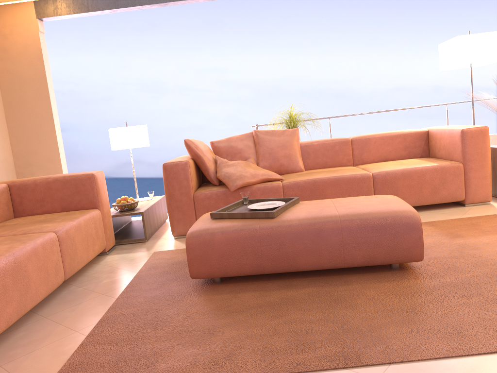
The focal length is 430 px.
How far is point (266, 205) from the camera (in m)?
2.707
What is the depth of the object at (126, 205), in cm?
384.5
